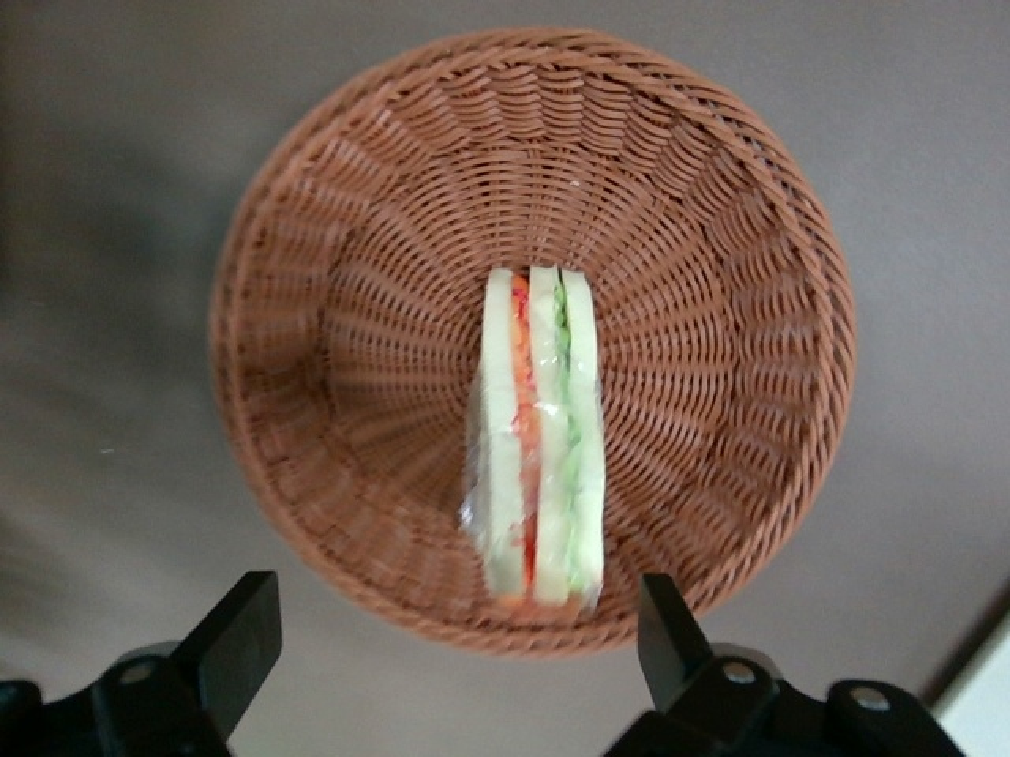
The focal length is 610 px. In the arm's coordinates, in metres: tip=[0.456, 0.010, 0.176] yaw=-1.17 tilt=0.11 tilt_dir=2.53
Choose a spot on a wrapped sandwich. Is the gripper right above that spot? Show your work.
Wrapped sandwich: at (538, 434)
Spot straight below the gripper: (496, 474)
Error right in the picture ≈ 0.016 m
Error up in the picture ≈ 0.013 m
Picture right, in the arm's axes = (cos(yaw), sin(yaw)) = (cos(-1.17), sin(-1.17)) = (0.390, -0.921)
Picture up, in the arm's axes = (-sin(yaw), cos(yaw)) = (0.921, 0.390)
Move = error right × picture right + error up × picture up = 0.016 × (0.390, -0.921) + 0.013 × (0.921, 0.390) = (0.018, -0.010) m
Goal = tip + move = (0.456, 0.010) + (0.018, -0.010) = (0.474, 0.000) m
Length of the move = √(0.018² + (-0.010)²) = 0.021 m
Lined up (within 0.02 m)? 0.021 ≥ 0.02, so no
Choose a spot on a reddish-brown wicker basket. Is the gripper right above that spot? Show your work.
Reddish-brown wicker basket: at (744, 268)
Spot straight below the gripper: (496, 474)
Error right in the picture ≈ 0.111 m
Error up in the picture ≈ 0.077 m
Picture right, in the arm's axes = (cos(yaw), sin(yaw)) = (cos(-1.17), sin(-1.17)) = (0.390, -0.921)
Picture up, in the arm's axes = (-sin(yaw), cos(yaw)) = (0.921, 0.390)
Move = error right × picture right + error up × picture up = 0.111 × (0.390, -0.921) + 0.077 × (0.921, 0.390) = (0.114, -0.072) m
Goal = tip + move = (0.456, 0.010) + (0.114, -0.072) = (0.570, -0.062) m
Length of the move = √(0.114² + (-0.072)²) = 0.135 m
Lined up (within 0.02 m)? 0.135 ≥ 0.02, so no
